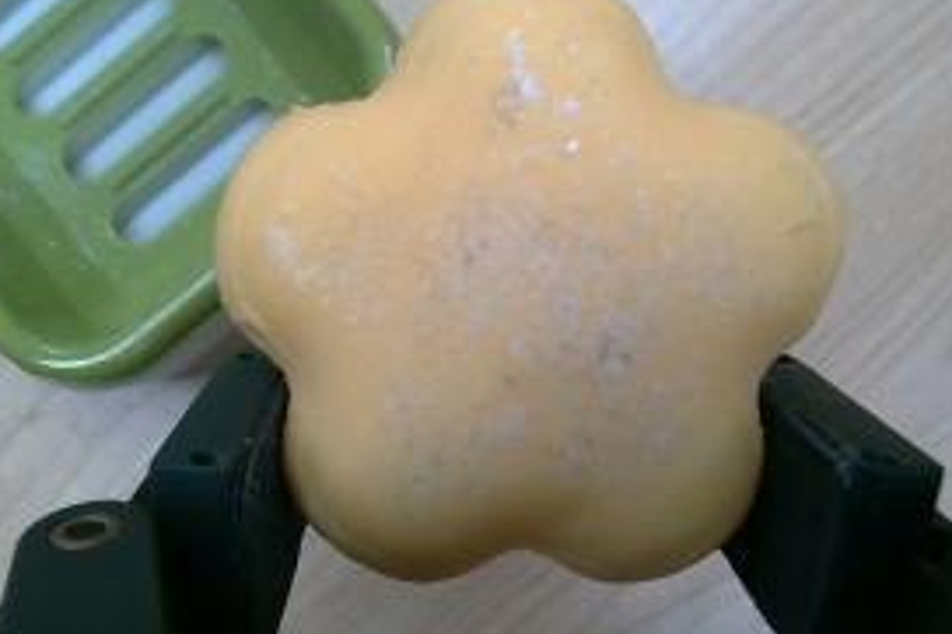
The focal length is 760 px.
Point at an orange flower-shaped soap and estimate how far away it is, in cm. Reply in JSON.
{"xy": [533, 239], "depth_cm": 7.0}
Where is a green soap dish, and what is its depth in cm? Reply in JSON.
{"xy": [43, 96], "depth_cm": 16.5}
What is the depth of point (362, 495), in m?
0.073
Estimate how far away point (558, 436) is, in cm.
7.2
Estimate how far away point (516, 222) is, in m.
0.070
